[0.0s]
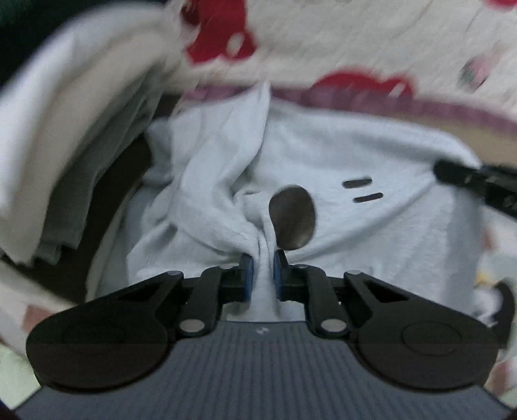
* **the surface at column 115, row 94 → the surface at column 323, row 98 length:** 36.7 cm
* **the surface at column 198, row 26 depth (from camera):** 36.1 cm
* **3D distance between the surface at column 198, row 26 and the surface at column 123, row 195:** 36.4 cm
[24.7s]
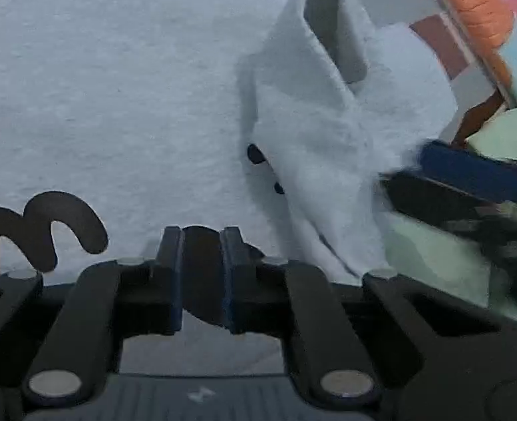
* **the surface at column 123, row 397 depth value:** 6.4 cm
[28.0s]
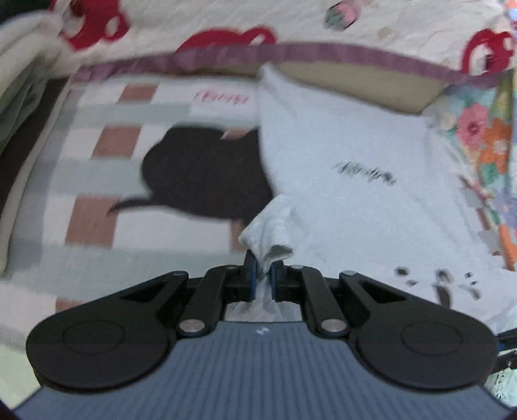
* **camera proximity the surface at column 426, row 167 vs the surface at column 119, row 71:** the surface at column 119, row 71
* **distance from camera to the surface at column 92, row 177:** 26.6 cm
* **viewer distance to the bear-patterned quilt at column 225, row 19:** 35.2 cm
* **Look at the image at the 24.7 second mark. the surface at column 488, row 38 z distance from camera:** 42.3 cm
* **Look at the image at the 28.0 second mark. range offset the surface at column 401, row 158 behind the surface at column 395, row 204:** 9.0 cm
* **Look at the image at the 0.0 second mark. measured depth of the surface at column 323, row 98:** 41.6 cm
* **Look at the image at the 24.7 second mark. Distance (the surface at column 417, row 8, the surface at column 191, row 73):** 26.1 cm
